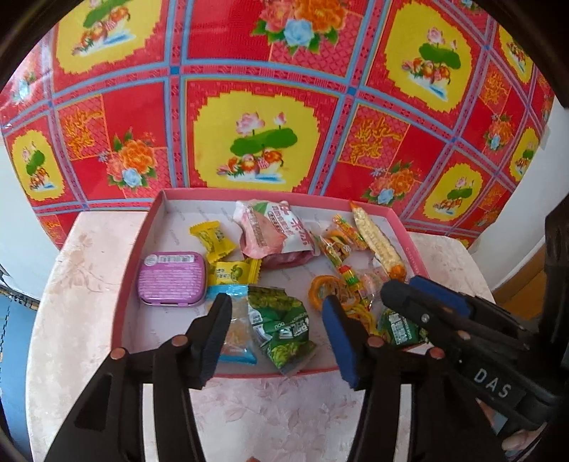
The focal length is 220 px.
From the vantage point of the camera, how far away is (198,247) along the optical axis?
0.198 meters

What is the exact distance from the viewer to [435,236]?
293 millimetres

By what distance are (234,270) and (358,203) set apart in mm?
169

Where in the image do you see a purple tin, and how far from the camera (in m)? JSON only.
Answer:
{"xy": [173, 278], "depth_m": 0.153}

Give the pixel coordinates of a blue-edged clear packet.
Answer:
(236, 330)

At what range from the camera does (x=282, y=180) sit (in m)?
0.217

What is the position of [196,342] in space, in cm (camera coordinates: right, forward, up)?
(-3.0, 7.3, -3.8)

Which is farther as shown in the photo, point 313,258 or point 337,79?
point 313,258

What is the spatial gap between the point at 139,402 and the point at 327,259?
0.655ft

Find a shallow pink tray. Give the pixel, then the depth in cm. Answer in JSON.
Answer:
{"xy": [132, 276], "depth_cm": 14.4}

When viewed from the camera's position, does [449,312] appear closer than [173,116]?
Yes

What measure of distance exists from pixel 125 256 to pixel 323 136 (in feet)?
0.726

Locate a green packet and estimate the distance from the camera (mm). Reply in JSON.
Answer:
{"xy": [280, 330], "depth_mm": 131}

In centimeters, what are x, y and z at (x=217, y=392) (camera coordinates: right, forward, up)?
(-4.1, 12.4, -10.6)

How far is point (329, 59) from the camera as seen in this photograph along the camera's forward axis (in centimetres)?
12.2

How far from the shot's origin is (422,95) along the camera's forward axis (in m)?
0.138

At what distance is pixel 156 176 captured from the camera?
0.628 ft

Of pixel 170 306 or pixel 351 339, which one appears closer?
pixel 351 339

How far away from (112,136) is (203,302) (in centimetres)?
17.8

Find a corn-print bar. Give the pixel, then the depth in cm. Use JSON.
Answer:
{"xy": [379, 241], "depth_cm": 20.4}

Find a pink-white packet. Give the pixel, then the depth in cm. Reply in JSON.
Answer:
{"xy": [274, 229], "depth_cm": 19.2}

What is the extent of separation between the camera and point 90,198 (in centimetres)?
19.1

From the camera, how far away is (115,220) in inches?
7.89
